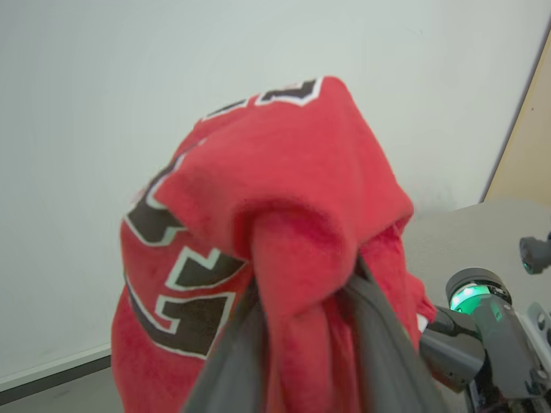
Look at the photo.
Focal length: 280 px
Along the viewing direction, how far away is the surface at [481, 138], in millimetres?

1272 millimetres

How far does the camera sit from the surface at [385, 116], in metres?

0.867 metres

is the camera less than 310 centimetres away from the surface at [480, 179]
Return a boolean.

true

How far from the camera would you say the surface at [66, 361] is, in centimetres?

61.5 centimetres

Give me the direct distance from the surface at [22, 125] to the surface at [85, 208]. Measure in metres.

0.159 metres

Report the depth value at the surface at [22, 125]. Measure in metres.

0.454 metres

